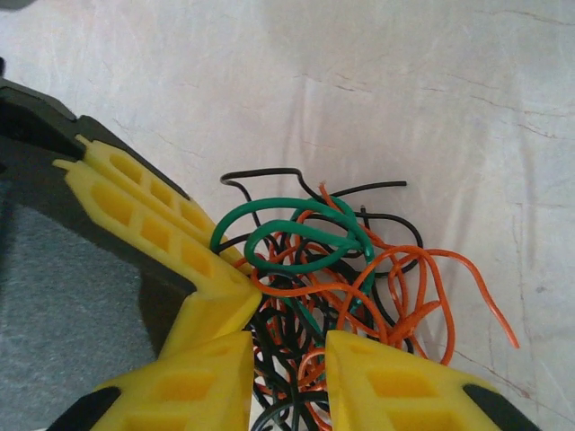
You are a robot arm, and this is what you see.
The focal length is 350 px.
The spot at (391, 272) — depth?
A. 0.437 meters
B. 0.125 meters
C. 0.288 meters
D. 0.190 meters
B
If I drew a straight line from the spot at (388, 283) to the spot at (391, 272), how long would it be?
0.004 meters
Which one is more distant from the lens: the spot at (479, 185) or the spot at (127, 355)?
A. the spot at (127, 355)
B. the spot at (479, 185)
B
